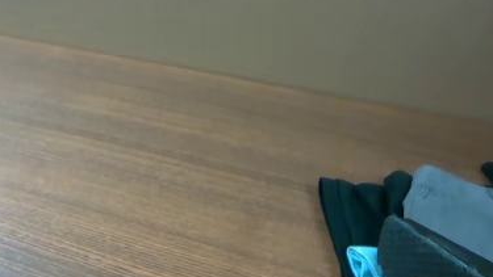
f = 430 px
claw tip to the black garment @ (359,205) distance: 33 cm.
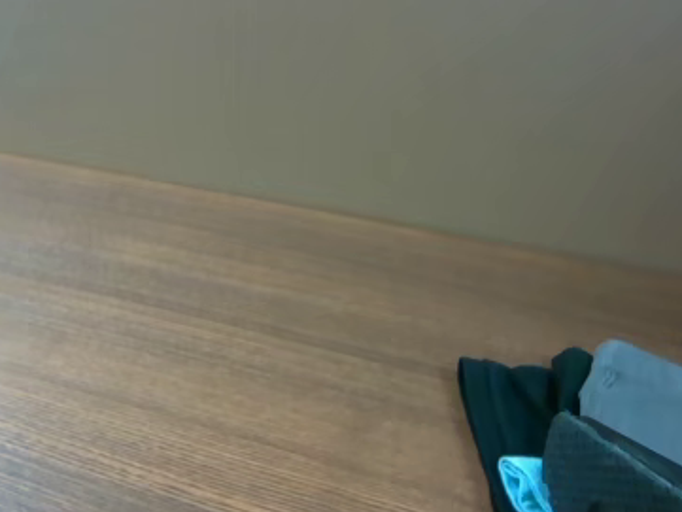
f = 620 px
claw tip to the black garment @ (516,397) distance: 33 cm.
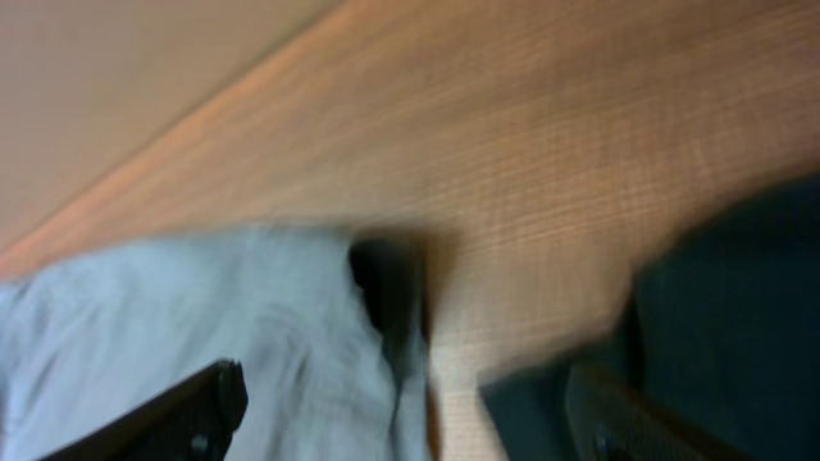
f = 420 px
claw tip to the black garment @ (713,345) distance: 10 cm.
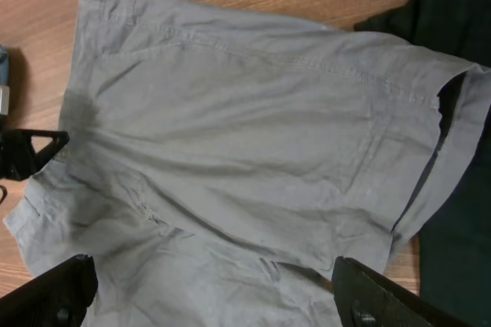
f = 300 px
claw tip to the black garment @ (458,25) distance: 35 cm.
